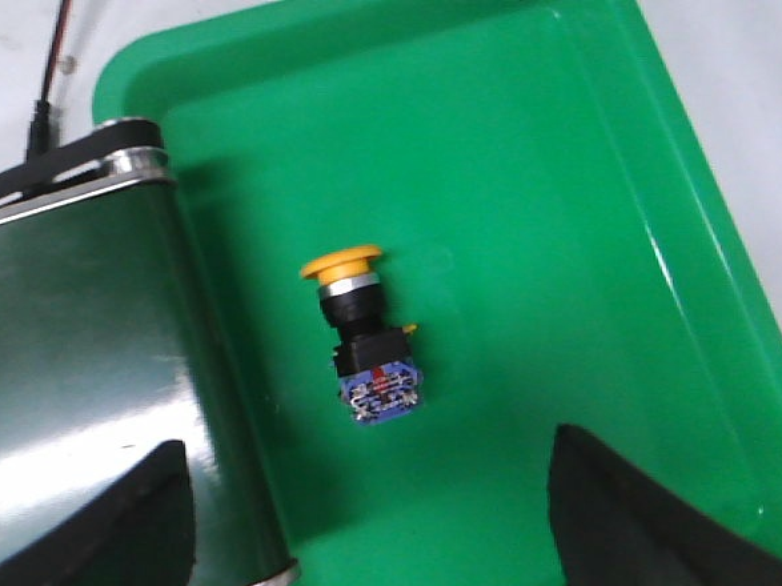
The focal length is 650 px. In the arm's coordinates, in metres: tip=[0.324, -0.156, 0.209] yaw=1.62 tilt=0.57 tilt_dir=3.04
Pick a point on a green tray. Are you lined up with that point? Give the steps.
Green tray: at (505, 143)
Going straight down, the gripper lands at: (341, 460)
Offset right in the image ≈ 0.084 m
Offset up in the image ≈ 0.154 m
Image right, in the arm's axes = (cos(yaw), sin(yaw)) = (cos(1.62), sin(1.62)) = (-0.049, 0.999)
Image up, in the arm's axes = (-sin(yaw), cos(yaw)) = (-0.999, -0.049)
Move = offset right * image right + offset up * image up = 0.084 * (-0.049, 0.999) + 0.154 * (-0.999, -0.049) = (-0.158, 0.076) m
New position = tip + move = (0.324, -0.156) + (-0.158, 0.076) = (0.166, -0.080) m
Length of the move = sqrt((-0.158)^2 + 0.076^2) = 0.175 m
Lined up (within 0.02 m)? 0.175 >= 0.02, so no
